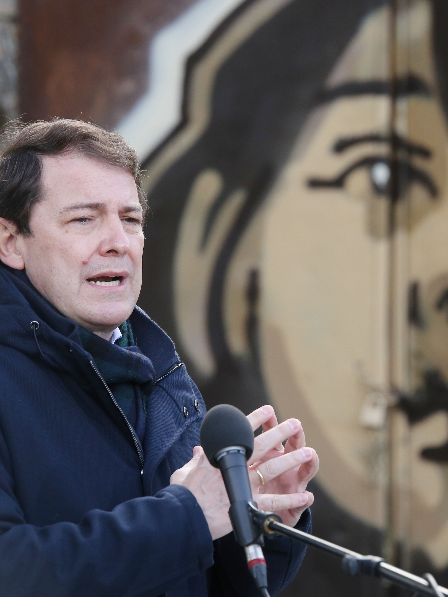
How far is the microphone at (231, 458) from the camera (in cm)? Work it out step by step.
Edge pixels: (203, 418), (268, 596)
Physical span across the view ≈ 19.9 cm
Span in the image = √((268 − 203)² + (596 − 418)²) = 189 px
Focal length ≈ 4150 px
Depth = focal length × physical span ÷ span in the image = 4150 × 19.9 ÷ 189 = 437.0 cm
